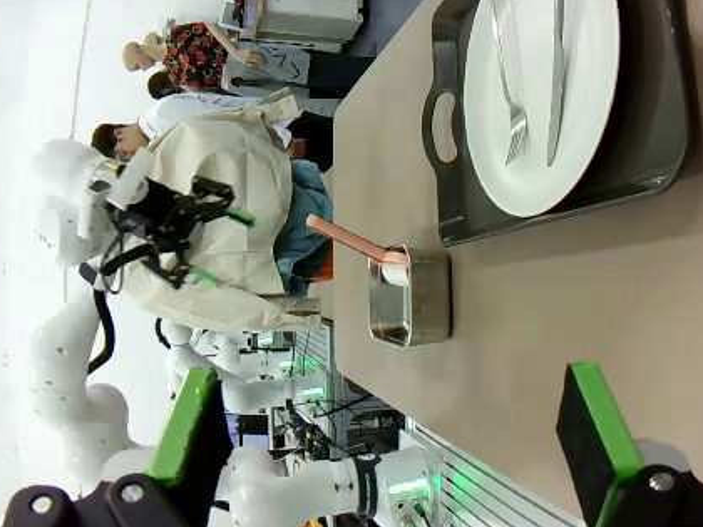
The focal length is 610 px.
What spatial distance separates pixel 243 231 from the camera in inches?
74.90

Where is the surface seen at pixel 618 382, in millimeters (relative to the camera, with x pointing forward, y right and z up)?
(412, 194, -90)

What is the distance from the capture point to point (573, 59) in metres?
0.437

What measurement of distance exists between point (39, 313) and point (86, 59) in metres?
1.785

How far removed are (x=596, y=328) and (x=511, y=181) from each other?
161 mm

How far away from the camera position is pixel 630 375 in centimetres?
40.0

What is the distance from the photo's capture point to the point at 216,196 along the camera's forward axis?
787 mm

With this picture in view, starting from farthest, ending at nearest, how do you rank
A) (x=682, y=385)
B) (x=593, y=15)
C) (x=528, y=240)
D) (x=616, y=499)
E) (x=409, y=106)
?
(x=409, y=106) > (x=528, y=240) > (x=593, y=15) > (x=682, y=385) > (x=616, y=499)

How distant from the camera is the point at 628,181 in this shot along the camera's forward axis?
15.68 inches

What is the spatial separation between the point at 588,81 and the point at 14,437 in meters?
4.471

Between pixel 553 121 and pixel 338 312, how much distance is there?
895 millimetres

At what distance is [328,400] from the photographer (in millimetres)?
2262

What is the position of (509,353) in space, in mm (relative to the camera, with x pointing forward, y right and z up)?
(579, 154, -90)

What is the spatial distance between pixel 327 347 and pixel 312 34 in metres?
2.573

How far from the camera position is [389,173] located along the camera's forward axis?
95.7 cm

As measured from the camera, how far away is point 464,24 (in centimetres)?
65.1

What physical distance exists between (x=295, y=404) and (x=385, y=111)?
1.685m

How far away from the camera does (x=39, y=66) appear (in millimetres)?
3744

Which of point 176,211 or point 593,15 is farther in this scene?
point 176,211

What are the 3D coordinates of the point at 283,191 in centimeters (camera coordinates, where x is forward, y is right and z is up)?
(194.0, -22.0, 22.9)

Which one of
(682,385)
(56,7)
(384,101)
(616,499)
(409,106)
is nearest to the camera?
(616,499)

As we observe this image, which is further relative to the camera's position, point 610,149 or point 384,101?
point 384,101

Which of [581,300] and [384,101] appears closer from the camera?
[581,300]
